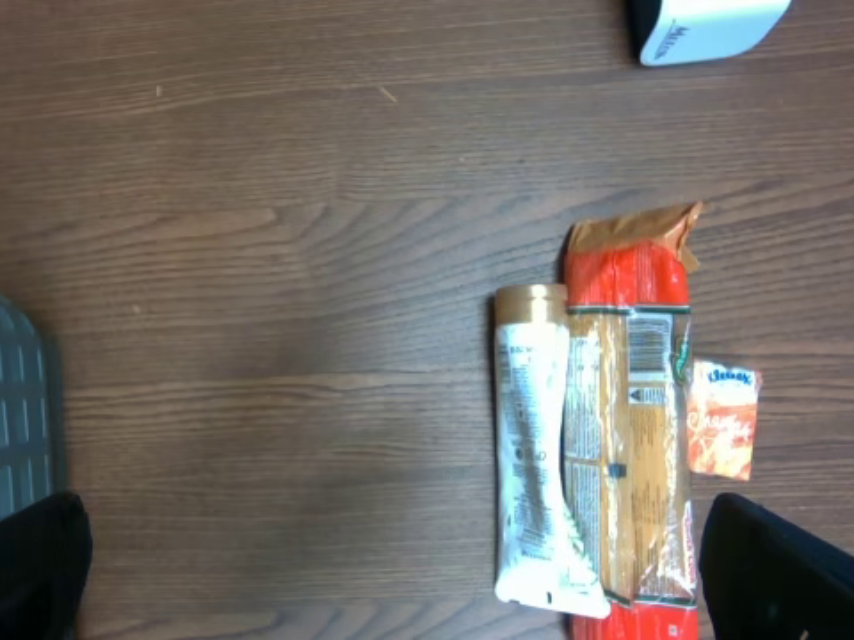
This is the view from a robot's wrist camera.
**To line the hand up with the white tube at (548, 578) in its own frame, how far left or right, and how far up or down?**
Right by 0.102 metres, down by 0.231 metres

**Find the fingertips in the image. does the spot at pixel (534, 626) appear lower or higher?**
Lower

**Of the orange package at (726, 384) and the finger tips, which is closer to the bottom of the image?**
The finger tips

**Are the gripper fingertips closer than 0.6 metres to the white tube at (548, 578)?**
Yep

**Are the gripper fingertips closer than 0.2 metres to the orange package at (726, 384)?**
Nope

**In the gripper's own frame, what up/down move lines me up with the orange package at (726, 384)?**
Down by 0.133 metres

